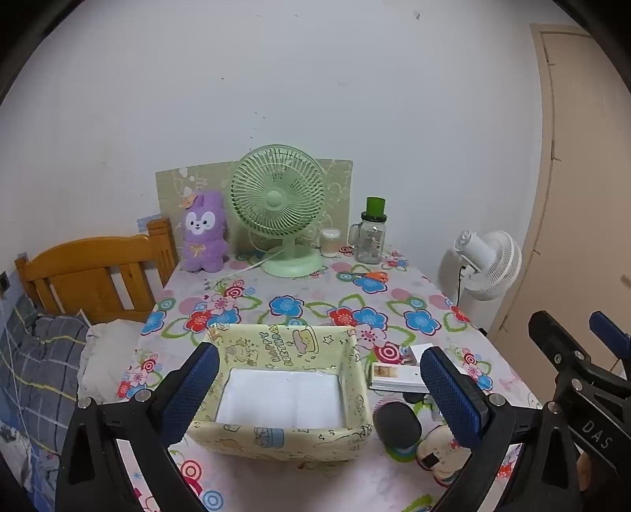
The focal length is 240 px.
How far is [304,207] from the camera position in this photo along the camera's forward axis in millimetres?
491

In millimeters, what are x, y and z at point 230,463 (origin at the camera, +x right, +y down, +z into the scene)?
(-106, 229, 215)

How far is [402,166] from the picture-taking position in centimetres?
70.0

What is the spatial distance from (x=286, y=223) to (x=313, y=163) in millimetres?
141

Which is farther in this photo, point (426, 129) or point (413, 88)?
point (426, 129)

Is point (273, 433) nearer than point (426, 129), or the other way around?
point (273, 433)

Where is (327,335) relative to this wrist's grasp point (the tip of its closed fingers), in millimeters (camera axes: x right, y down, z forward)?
(13, 45, 185)

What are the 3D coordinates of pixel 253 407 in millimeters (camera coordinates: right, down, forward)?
(-87, 179, 285)

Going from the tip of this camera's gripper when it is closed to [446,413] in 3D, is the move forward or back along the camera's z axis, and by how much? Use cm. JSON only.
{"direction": "back", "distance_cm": 5.8}

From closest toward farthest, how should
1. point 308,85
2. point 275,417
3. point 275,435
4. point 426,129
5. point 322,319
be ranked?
1. point 275,435
2. point 275,417
3. point 322,319
4. point 308,85
5. point 426,129

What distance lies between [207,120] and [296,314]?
0.57m

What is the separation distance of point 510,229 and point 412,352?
1060 mm

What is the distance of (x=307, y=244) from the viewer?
771mm

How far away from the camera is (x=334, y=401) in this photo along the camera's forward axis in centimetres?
30.4

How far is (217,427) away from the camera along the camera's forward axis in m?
0.17

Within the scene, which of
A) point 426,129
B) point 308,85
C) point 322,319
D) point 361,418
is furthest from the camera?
point 426,129

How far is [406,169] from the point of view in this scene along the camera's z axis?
708 millimetres

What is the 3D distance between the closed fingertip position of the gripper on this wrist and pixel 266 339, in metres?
0.20

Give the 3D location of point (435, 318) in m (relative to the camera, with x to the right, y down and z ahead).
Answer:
(0.256, 0.092, 0.477)

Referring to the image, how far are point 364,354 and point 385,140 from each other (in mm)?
623

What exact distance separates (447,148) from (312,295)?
2.299 ft

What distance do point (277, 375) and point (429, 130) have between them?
0.83 metres

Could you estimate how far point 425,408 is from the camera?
0.29 metres

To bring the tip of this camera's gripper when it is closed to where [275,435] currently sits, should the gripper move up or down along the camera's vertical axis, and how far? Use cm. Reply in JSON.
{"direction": "down", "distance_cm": 10.8}

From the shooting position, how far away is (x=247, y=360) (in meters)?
0.33

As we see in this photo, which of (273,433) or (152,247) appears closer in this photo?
(273,433)

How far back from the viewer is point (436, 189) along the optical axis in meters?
0.76
